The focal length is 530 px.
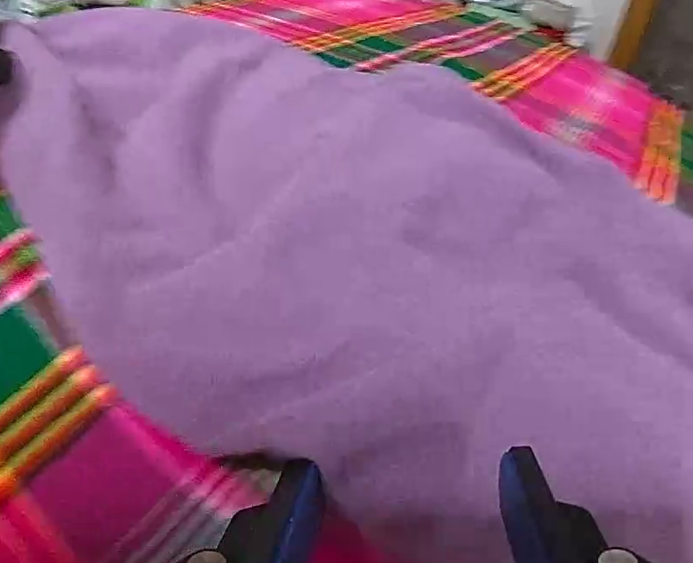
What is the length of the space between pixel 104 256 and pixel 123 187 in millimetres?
36

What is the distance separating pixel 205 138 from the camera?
0.223 m

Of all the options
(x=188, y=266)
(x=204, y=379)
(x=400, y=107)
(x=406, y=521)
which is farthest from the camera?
(x=400, y=107)

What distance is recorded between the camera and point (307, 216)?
6.88 inches

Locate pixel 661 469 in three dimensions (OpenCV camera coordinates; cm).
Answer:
(9.3, 5.5, 13.0)

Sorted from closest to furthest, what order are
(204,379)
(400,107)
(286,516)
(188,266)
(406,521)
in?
(286,516)
(406,521)
(204,379)
(188,266)
(400,107)

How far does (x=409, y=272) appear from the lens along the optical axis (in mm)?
163

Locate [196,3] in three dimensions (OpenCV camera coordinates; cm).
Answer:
(-29.7, -52.9, 88.3)

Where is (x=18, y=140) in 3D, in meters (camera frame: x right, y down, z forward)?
(-0.150, -0.066, 0.201)

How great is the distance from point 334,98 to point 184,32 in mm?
109

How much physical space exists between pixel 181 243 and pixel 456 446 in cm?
11.7

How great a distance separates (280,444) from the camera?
0.439ft

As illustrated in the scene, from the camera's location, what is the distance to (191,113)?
0.753 ft

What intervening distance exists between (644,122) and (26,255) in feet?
1.491

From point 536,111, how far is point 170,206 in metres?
0.271

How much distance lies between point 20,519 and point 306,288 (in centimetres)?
11.0

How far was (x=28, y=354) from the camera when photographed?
158mm

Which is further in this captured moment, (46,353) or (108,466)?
(46,353)

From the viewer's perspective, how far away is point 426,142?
19.9 cm

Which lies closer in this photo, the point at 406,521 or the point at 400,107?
the point at 406,521

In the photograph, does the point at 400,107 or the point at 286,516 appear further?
the point at 400,107

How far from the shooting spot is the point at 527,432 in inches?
5.28

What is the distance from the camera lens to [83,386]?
0.152 metres
